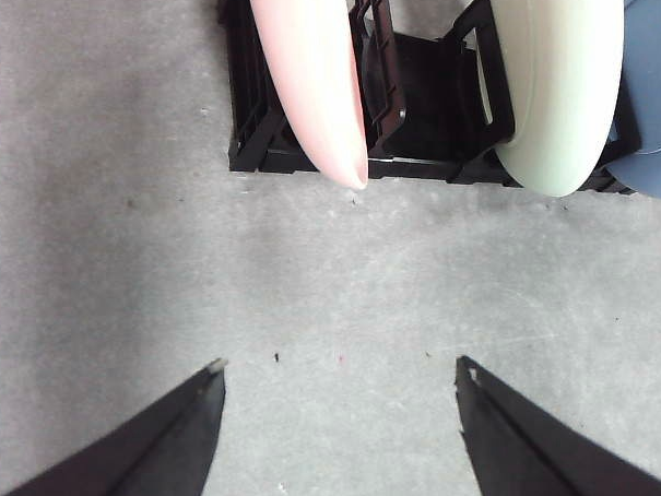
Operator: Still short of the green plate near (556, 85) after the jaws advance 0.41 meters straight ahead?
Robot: no
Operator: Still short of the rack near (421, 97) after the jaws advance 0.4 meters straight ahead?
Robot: no
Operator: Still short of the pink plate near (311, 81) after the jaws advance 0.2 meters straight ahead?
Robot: no
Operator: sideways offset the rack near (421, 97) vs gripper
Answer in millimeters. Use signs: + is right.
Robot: 62
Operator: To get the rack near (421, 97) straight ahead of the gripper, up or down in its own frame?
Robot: up
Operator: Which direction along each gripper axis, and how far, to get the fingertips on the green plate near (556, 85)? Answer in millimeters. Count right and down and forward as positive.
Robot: [111, -63, 169]
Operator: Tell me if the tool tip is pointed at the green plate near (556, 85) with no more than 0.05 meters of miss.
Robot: no
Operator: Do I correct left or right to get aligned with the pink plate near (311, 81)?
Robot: left
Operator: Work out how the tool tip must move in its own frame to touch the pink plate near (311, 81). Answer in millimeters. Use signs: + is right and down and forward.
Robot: [-14, -66, 123]
